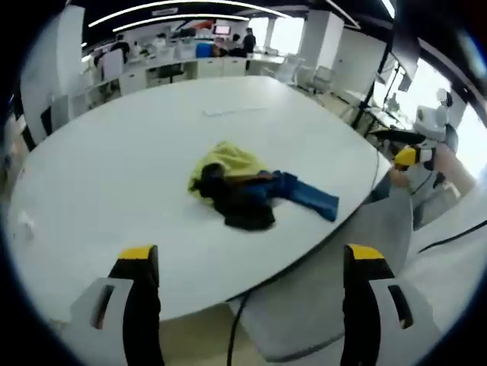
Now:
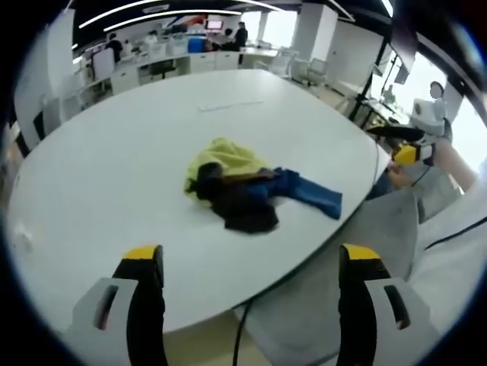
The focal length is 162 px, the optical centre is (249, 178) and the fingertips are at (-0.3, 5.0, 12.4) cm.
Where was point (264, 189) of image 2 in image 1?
[263, 190]
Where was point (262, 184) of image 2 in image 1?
[262, 185]
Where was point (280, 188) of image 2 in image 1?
[278, 190]
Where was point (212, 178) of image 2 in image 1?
[214, 178]
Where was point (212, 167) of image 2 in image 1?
[215, 168]
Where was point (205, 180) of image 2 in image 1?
[207, 179]
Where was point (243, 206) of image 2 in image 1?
[242, 205]
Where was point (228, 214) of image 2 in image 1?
[228, 212]
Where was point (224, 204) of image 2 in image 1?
[225, 203]
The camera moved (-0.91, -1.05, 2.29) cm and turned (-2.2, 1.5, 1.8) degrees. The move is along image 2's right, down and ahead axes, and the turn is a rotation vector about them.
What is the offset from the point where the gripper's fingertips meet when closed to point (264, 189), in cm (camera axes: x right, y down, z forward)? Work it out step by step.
In image 1: (263, 190)
Lens distortion: small
With the camera's turn undone = (263, 190) rotated by (2.2, -1.5, -1.8) degrees = (259, 183)
Parallax in y = 183 - 189 = -6 px, too small to triangulate
Depth by eye ≈ 29.7 cm
Right of the camera = (x - centre x) × depth / focal length = (264 - 249) × 29.7 / 162 = 2.8 cm
Down from the camera = (y - centre y) × depth / focal length = (189 - 178) × 29.7 / 162 = 2.0 cm
Offset = (right, down, depth) - fingertips = (2.8, 2.0, 29.7) - (-0.3, 5.0, 12.4) = (3.1, -3.0, 17.3) cm
Would the fingertips close on that exact spot? no
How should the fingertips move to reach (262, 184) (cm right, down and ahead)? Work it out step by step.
In image 1: (262, 185)
Lens distortion: small
With the camera's turn undone = (262, 185) rotated by (2.2, -1.5, -1.8) degrees = (258, 178)
Parallax in y = 178 - 184 = -6 px, too small to triangulate
Depth by eye ≈ 31.0 cm
Right of the camera = (x - centre x) × depth / focal length = (262 - 249) × 31.0 / 162 = 2.5 cm
Down from the camera = (y - centre y) × depth / focal length = (184 - 178) × 31.0 / 162 = 1.1 cm
Offset = (right, down, depth) - fingertips = (2.5, 1.1, 31.0) - (-0.3, 5.0, 12.4) = (2.8, -3.9, 18.6) cm
Would the fingertips close on that exact spot? no
